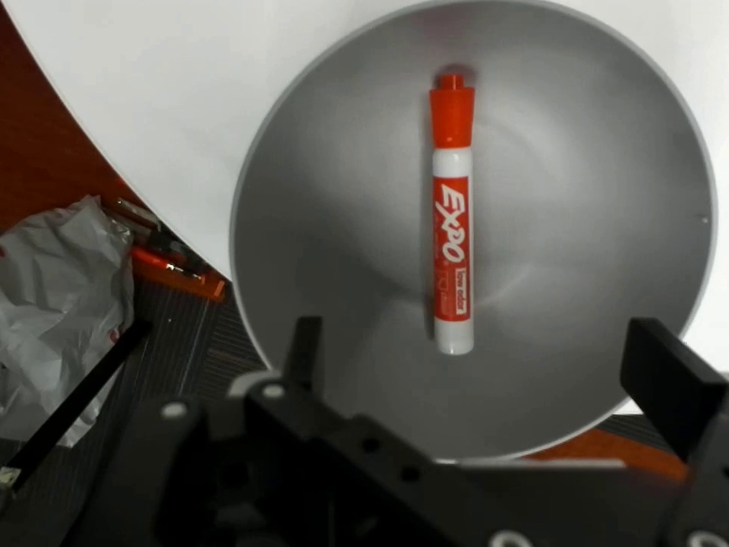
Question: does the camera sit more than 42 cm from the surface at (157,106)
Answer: No.

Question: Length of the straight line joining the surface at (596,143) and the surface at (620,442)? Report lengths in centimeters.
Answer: The distance is about 128.5 cm.

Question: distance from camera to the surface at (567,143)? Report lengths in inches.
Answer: Around 9.3 in.

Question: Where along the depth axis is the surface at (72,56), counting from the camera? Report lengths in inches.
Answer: Its depth is about 8.9 in.

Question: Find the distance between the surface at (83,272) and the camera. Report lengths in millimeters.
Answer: I'd estimate 855 mm.

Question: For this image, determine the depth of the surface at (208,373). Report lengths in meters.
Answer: Roughly 1.134 m from the viewpoint.

